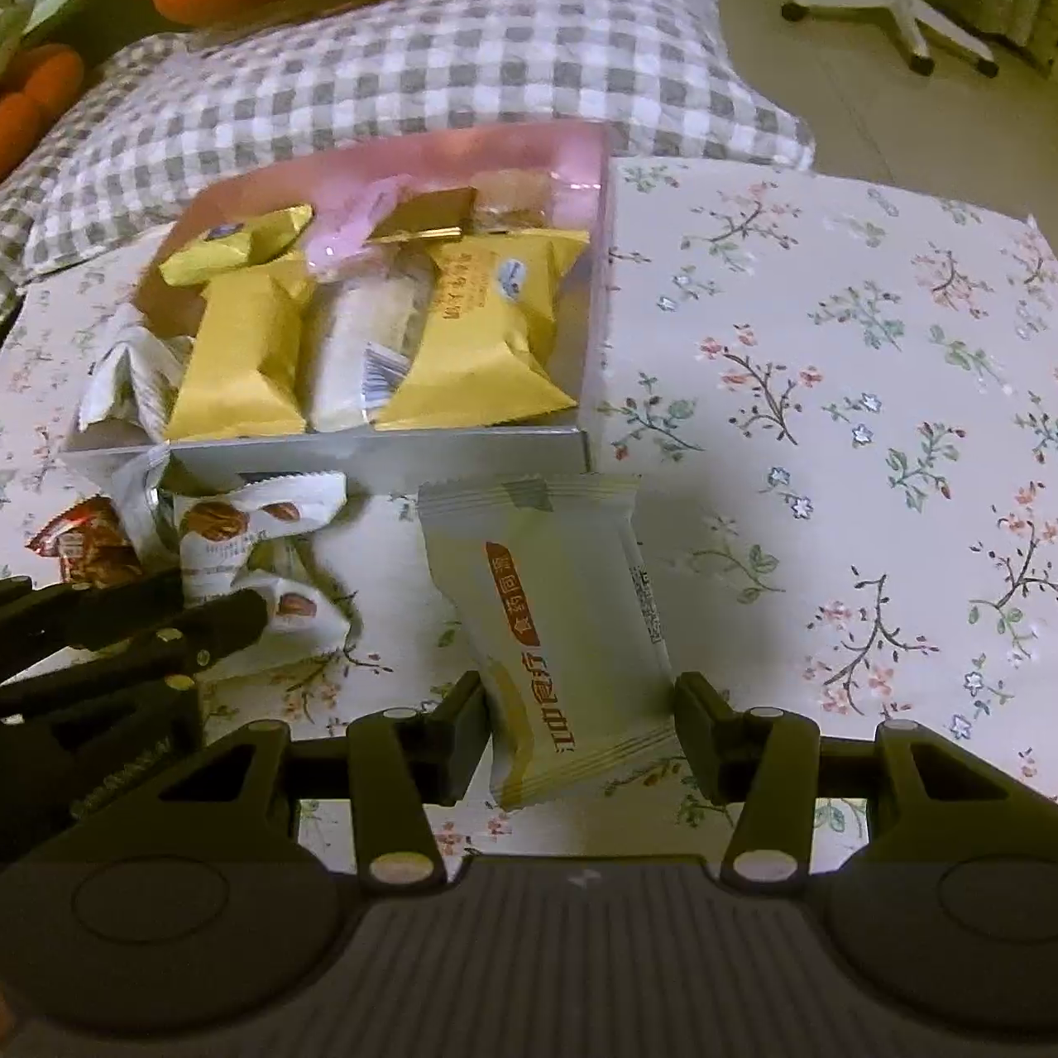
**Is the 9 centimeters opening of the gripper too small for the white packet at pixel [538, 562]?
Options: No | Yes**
No

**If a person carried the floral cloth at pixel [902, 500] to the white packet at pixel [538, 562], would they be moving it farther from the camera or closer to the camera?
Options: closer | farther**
closer

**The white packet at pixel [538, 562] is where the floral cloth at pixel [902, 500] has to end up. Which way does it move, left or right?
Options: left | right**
left

